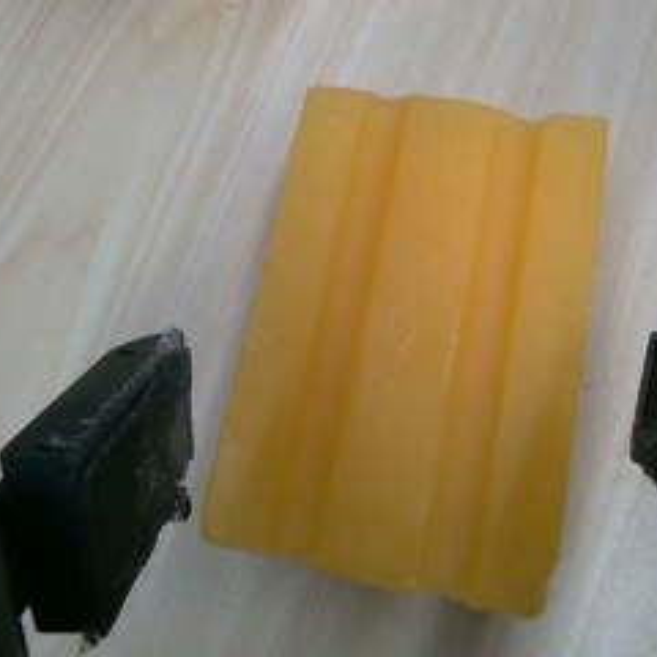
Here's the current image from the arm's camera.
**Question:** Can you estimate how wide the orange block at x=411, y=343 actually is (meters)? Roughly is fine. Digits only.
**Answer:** 0.07

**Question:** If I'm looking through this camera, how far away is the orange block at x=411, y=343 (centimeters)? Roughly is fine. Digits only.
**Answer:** 12

